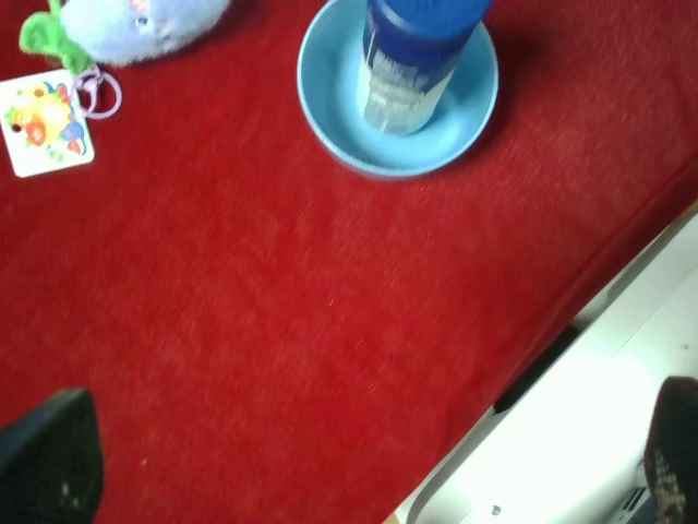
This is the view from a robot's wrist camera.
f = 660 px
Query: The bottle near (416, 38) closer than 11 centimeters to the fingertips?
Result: no
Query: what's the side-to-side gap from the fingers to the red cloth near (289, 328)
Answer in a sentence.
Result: Centering the tool tip on the red cloth near (289, 328) calls for a sideways translation of 1.7 inches to the left.
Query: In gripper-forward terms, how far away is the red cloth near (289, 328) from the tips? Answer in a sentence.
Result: The forward offset of the red cloth near (289, 328) from the gripper's fingertips along the gripper's axis is 10.8 inches.
